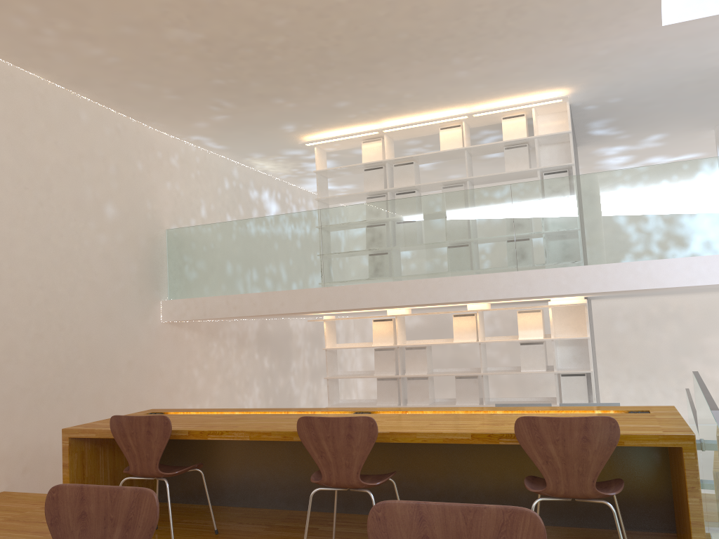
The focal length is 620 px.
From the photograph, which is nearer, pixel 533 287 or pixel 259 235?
pixel 533 287

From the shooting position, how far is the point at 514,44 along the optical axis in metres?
5.13

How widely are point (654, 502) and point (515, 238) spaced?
2.69 meters

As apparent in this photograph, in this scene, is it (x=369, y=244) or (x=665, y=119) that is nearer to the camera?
(x=369, y=244)

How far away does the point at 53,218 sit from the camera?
5.33 metres

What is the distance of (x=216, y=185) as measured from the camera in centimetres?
768

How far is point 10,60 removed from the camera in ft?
16.4

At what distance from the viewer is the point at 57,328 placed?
17.3ft

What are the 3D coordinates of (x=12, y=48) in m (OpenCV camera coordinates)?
(-2.69, -1.71, 4.84)

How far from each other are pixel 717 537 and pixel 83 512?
212 cm

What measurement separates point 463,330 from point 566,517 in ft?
11.4

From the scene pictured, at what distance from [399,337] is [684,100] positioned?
4018 millimetres

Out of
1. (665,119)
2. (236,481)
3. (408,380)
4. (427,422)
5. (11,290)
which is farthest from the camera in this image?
(665,119)

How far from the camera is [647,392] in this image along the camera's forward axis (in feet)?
31.6

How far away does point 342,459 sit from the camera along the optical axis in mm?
2743

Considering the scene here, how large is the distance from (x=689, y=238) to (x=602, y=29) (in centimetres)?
179

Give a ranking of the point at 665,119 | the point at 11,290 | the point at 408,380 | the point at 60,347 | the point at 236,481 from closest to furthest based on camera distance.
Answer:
1. the point at 236,481
2. the point at 11,290
3. the point at 60,347
4. the point at 408,380
5. the point at 665,119

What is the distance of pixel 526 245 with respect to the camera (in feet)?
17.4

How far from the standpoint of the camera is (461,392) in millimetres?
6591

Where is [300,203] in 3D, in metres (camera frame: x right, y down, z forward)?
(-0.94, -1.03, 9.82)

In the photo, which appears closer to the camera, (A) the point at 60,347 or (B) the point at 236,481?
(B) the point at 236,481

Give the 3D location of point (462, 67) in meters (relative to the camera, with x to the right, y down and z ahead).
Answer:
(0.91, -1.79, 5.51)

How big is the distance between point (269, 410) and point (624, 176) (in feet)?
11.1
